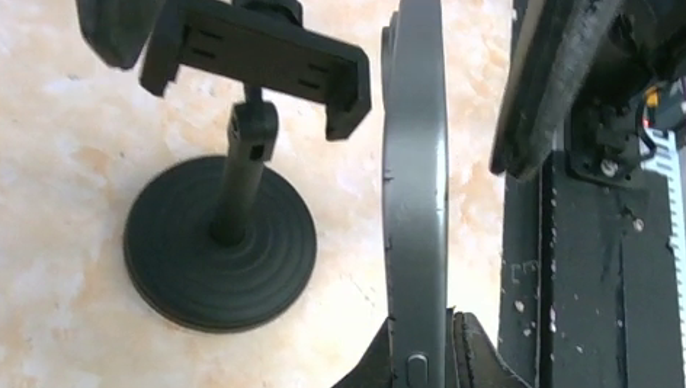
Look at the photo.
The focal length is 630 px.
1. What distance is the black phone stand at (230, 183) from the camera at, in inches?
12.4 in.
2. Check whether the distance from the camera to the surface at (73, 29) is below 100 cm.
Yes.
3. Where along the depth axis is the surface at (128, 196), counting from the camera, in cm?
40.2 cm.
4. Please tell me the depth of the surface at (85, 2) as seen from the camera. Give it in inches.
4.1 in.
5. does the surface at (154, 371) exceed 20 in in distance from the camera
No.
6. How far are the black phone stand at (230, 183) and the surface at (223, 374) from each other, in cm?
12.3 cm.
